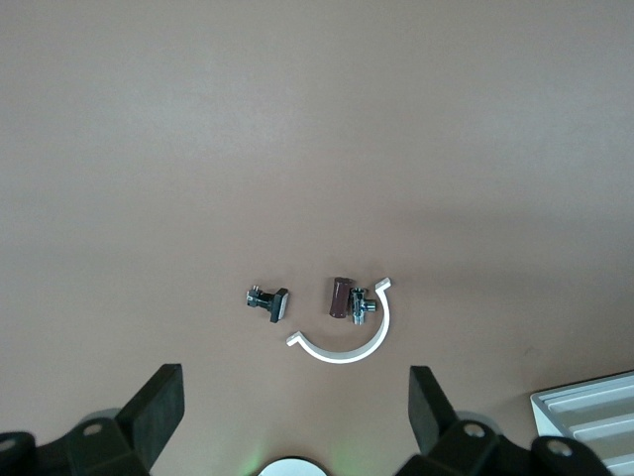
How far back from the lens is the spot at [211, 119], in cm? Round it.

59 centimeters

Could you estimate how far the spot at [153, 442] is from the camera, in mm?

125 millimeters

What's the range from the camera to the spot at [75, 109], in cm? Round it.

59 centimeters

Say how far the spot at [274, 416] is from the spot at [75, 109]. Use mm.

609 millimeters

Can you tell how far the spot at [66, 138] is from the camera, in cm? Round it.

60 centimeters

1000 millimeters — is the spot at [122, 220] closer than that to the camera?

yes

